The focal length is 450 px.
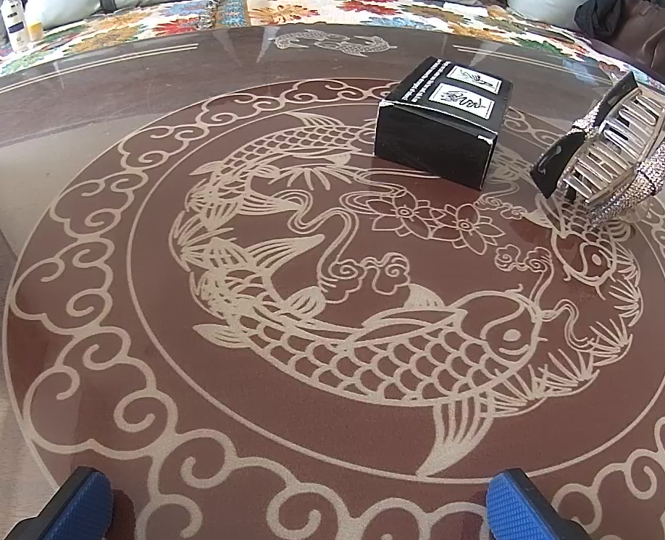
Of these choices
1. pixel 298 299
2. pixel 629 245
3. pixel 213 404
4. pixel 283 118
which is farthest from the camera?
pixel 283 118

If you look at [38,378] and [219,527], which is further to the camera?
[38,378]

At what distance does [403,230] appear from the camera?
185 millimetres

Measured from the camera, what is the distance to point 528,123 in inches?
11.33

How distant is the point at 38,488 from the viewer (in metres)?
0.10

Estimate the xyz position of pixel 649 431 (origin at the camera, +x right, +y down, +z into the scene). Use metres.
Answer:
(0.116, 0.051, 0.123)

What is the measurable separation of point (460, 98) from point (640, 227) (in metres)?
0.12

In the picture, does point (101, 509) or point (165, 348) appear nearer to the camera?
point (101, 509)

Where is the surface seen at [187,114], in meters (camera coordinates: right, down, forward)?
(-0.088, -0.101, 0.260)

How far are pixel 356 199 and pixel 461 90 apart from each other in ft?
0.30

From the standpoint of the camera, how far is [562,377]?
138mm

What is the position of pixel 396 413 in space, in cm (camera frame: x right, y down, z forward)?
(1.9, 4.2, 12.5)

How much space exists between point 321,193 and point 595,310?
0.424 feet

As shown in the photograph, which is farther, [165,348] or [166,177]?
[166,177]

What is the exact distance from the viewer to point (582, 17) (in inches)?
38.13

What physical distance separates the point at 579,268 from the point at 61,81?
0.43m

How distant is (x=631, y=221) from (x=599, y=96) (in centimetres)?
25.3

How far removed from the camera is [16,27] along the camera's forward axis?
706 mm

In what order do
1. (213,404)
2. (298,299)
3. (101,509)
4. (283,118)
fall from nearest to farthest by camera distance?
(101,509) < (213,404) < (298,299) < (283,118)

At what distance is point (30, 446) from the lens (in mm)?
106

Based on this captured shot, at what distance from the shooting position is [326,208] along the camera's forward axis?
0.19m

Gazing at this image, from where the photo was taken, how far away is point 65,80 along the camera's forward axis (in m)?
0.34
